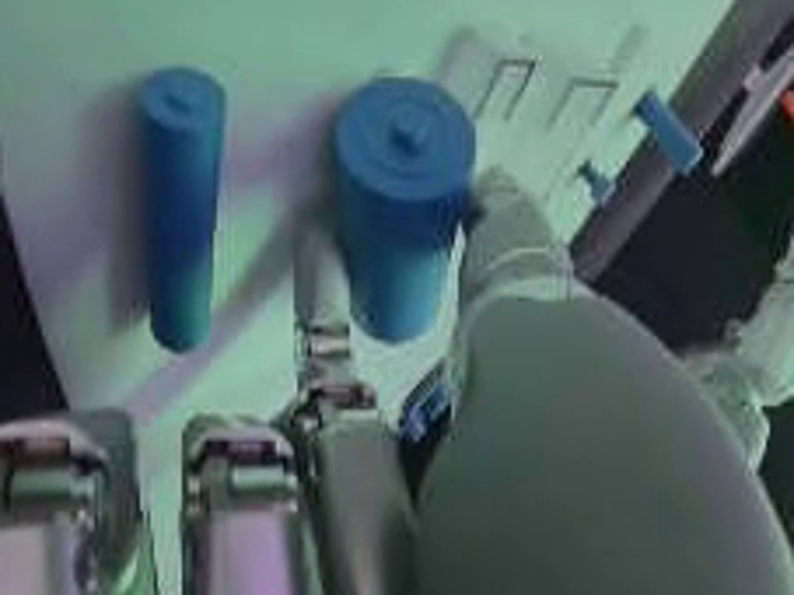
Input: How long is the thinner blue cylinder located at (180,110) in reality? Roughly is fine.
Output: 5 cm
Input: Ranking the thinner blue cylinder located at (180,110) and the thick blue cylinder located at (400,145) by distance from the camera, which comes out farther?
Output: the thick blue cylinder
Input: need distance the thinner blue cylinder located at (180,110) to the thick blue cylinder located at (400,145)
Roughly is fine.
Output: 5 cm
